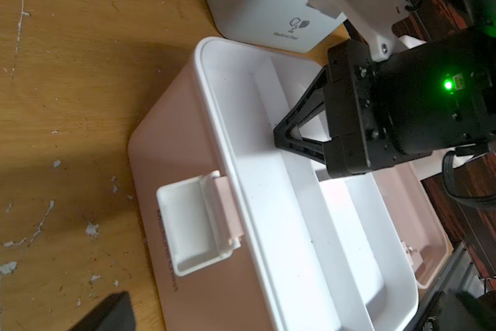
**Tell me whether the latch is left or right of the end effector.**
left

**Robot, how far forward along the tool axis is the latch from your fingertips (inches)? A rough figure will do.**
about 3 inches

